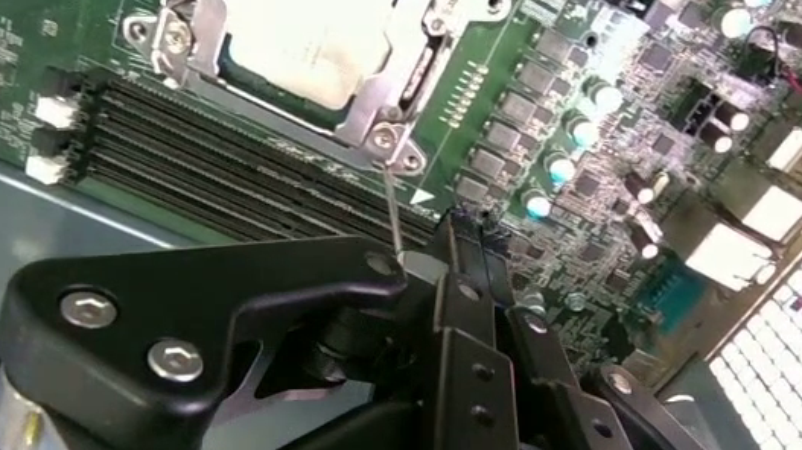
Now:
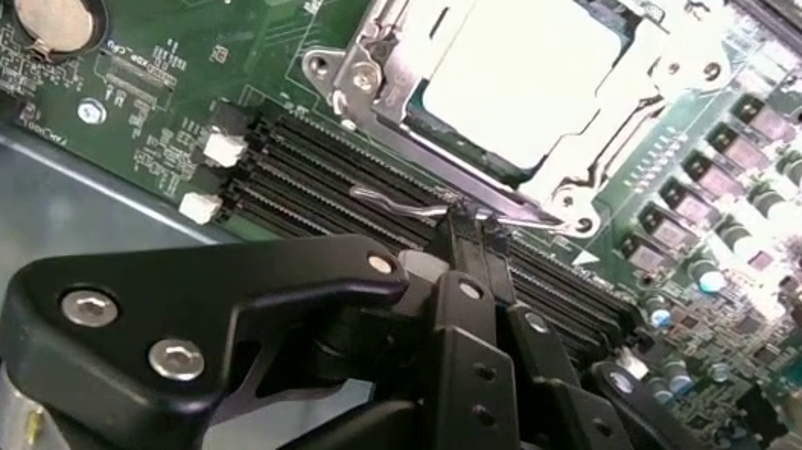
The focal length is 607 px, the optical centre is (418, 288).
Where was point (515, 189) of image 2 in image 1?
[333, 131]
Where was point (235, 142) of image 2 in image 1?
[65, 105]
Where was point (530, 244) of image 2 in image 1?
[367, 186]
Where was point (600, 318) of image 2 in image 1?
hidden
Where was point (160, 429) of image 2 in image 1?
on the gripper
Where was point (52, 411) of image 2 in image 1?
on the gripper
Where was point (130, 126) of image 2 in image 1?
out of view
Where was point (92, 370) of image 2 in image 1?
on the gripper
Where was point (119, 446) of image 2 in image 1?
on the gripper
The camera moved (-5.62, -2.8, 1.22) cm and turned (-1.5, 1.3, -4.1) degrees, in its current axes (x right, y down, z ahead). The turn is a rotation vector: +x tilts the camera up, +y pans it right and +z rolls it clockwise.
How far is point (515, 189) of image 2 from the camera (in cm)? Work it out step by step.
Match in image 1: (333, 131)
Lens distortion: small
With the camera's turn undone = (333, 131) rotated by (1.5, -1.3, 4.1) degrees = (330, 107)
Shift in x = 330 - 515 = -185 px
Pixels from centre = 330 - 418 = -88 px
Depth = (focal length × move right - pixels from centre × move ahead) / shift = (607 × (-5.62) - (-88) × 1.22) / (-185) = (-3411.34 - (-107.36)) / (-185) = -3303.98 / (-185) = 17.9 cm
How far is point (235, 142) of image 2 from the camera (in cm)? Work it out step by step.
Match in image 1: (65, 105)
Lens distortion: small
With the camera's turn undone = (65, 105) rotated by (1.5, -1.3, 4.1) degrees = (58, 59)
Shift in x = 58 - 235 = -177 px
Pixels from centre = 58 - 418 = -360 px
Depth = (focal length × move right - pixels from centre × move ahead) / shift = (607 × (-5.62) - (-360) × 1.22) / (-177) = (-3411.34 - (-439.2)) / (-177) = -2972.14 / (-177) = 16.8 cm
